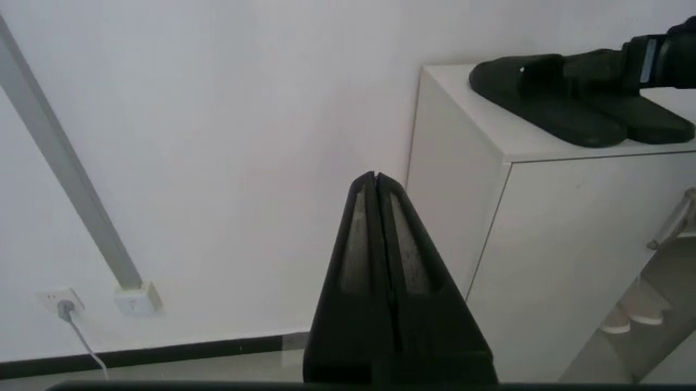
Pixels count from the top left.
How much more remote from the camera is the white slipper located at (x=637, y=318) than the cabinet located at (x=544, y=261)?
~232mm
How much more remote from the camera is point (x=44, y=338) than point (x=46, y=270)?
~126mm
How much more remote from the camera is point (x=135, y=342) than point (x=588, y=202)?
~514mm
